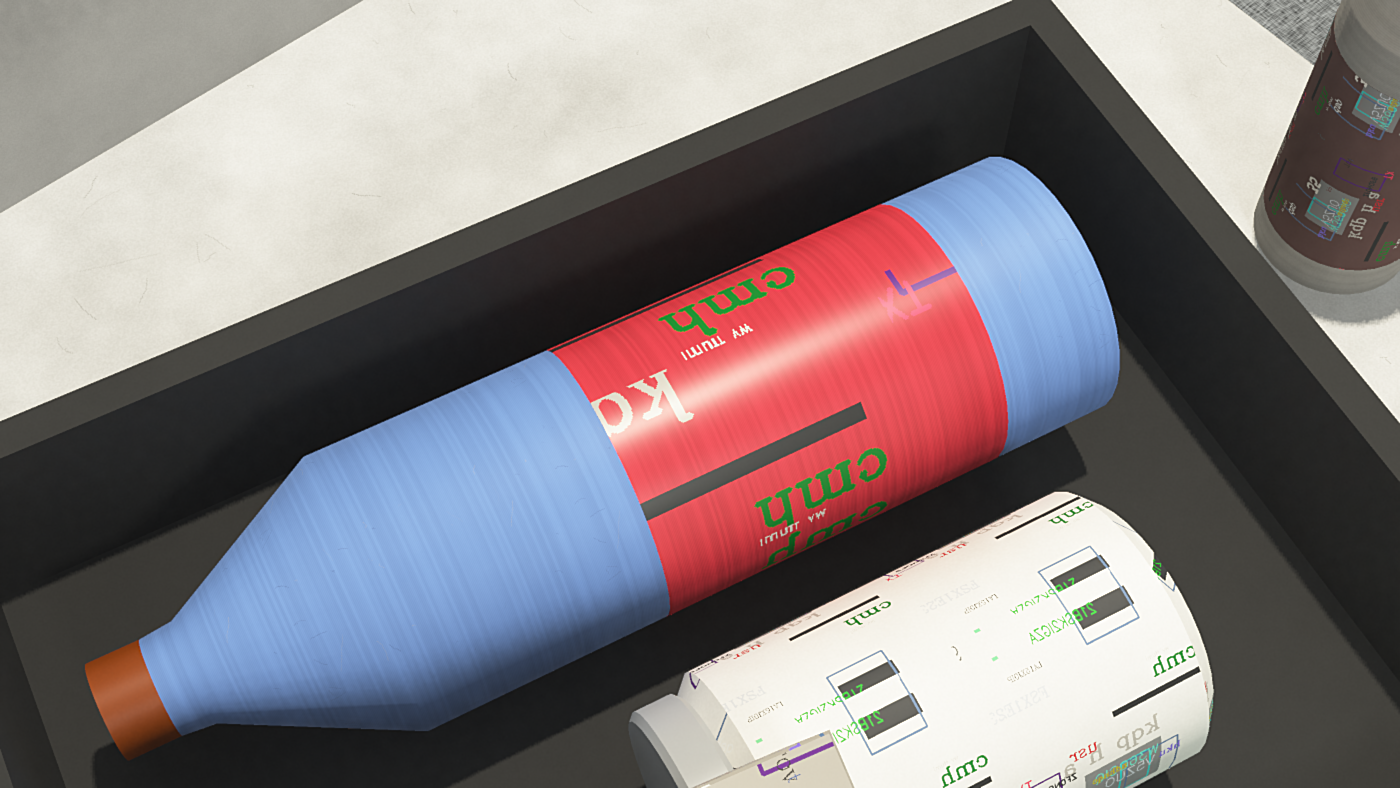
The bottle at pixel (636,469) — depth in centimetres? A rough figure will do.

The bottle at pixel (636,469) sits 52 centimetres from the camera.

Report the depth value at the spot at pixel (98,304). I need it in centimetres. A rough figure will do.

The spot at pixel (98,304) lies at roughly 65 centimetres from the camera.

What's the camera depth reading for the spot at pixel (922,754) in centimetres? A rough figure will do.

Seen from the camera, the spot at pixel (922,754) lies at a depth of 48 centimetres.

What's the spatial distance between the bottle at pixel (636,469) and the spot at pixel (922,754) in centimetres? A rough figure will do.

The straight-line distance between the bottle at pixel (636,469) and the spot at pixel (922,754) is 11 centimetres.

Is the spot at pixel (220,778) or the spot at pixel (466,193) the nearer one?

In the comparison between the spot at pixel (220,778) and the spot at pixel (466,193), the closer to the camera is the spot at pixel (220,778).

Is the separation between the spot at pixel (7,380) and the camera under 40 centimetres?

no

